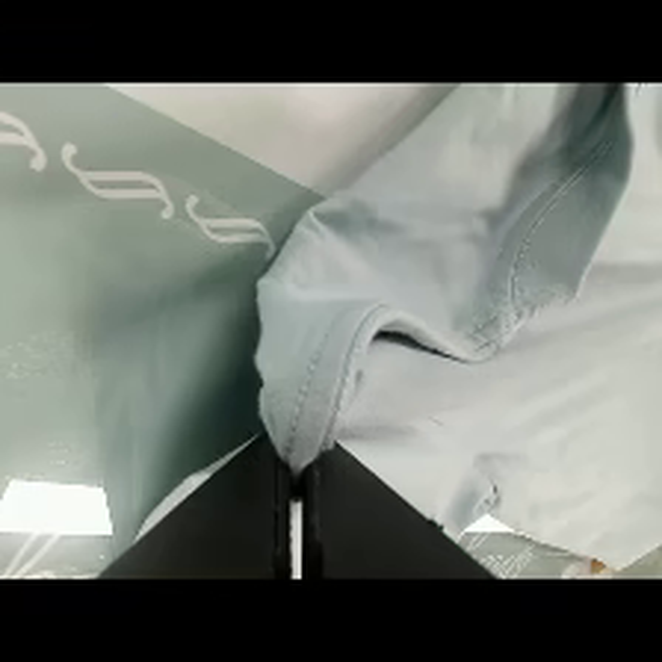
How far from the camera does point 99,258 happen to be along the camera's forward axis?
0.175 meters

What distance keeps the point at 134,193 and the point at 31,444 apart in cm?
7.1

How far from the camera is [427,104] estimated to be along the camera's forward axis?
0.723 feet

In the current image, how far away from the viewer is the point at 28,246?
6.47 inches

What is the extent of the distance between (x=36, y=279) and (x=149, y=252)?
2.8cm

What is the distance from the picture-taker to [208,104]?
0.177 meters

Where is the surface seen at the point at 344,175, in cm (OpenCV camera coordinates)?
(1.1, -5.0, 21.2)

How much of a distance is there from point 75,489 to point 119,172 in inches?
3.52

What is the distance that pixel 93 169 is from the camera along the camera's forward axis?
166 millimetres

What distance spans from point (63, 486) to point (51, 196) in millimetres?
82

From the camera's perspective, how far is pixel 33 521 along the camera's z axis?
0.647 feet

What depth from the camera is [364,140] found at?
21.2 cm

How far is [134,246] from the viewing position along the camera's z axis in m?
0.178

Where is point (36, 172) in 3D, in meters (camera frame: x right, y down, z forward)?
(-0.061, -0.038, 0.159)

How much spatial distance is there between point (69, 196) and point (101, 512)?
0.094 meters

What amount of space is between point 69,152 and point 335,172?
7.9 cm

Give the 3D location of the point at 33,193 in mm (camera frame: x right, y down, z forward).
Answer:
(-62, -34, 160)

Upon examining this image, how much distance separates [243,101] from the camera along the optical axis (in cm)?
18.3
